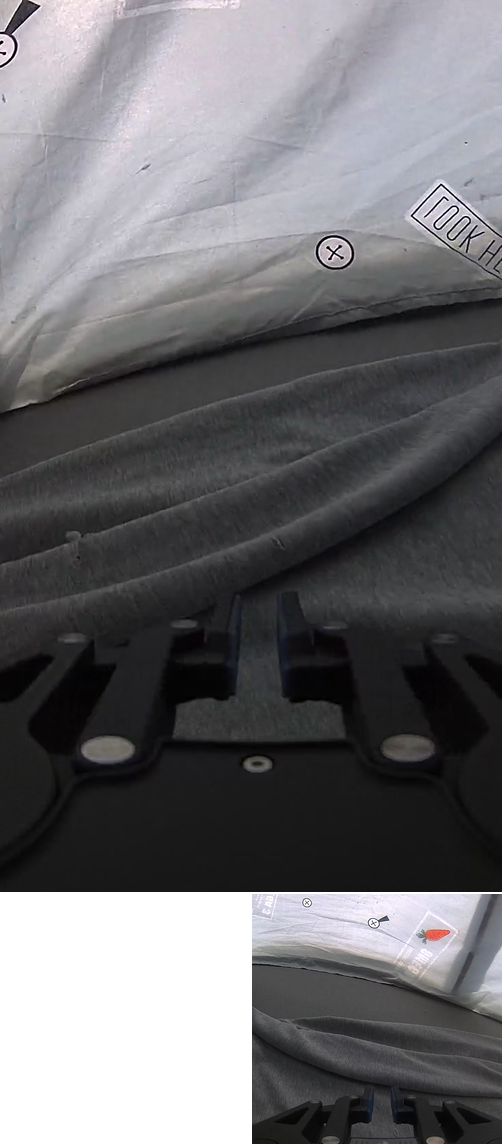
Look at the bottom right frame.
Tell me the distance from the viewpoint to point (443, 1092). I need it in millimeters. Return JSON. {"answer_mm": 213}
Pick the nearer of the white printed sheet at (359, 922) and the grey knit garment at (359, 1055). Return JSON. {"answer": "grey knit garment"}
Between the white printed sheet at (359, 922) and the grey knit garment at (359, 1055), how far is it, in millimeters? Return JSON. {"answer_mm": 331}
